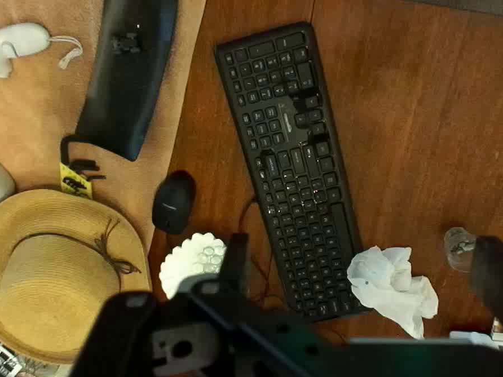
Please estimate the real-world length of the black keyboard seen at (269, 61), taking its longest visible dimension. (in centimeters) Around 44.3 cm.
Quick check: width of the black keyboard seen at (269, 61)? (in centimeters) Around 13.4 cm.
